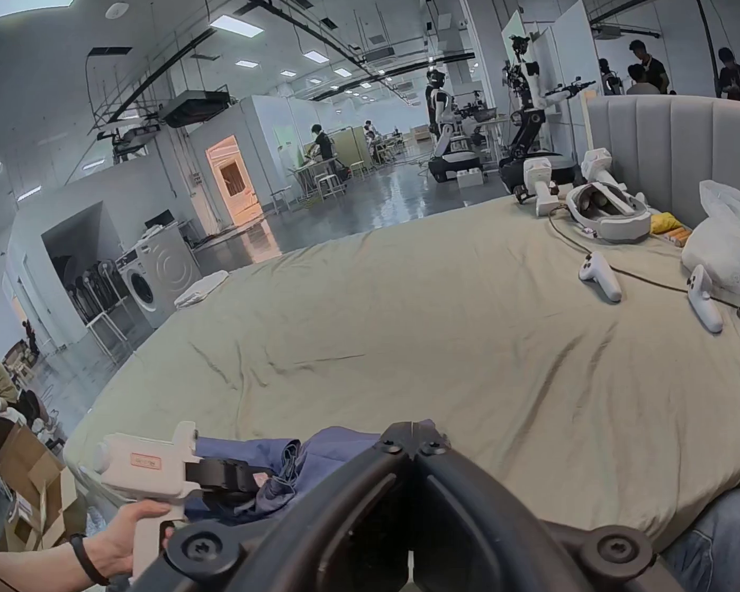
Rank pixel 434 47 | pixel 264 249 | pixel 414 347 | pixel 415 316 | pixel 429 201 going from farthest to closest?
1. pixel 434 47
2. pixel 264 249
3. pixel 429 201
4. pixel 415 316
5. pixel 414 347

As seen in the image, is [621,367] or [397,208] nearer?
[621,367]

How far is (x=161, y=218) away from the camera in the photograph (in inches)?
237.73

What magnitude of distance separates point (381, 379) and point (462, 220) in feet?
2.34

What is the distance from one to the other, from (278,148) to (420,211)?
5.02 meters

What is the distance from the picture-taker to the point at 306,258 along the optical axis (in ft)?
3.83

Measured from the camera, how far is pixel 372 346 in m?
0.56

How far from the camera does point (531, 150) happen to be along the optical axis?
251.8 centimetres

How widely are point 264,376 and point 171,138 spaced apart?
8103 millimetres

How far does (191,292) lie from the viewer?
1325mm

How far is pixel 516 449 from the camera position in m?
0.29

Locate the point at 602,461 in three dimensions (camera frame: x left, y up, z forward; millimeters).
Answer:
(-245, -185, 226)

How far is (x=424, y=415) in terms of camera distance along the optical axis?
38.5cm

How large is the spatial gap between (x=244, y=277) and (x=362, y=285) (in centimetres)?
70.8

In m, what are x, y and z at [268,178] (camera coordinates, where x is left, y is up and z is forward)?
(2.468, 2.752, 6.603)

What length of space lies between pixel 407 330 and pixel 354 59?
7703 millimetres

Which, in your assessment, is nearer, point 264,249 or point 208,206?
point 264,249

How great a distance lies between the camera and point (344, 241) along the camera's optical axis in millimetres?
1191

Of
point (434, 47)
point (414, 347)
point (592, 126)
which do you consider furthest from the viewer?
point (434, 47)

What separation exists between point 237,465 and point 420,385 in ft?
0.91

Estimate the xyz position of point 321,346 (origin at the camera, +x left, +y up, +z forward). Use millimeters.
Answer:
(102, -103, 612)

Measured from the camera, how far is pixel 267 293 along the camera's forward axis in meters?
0.98

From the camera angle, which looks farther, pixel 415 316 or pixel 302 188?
pixel 302 188
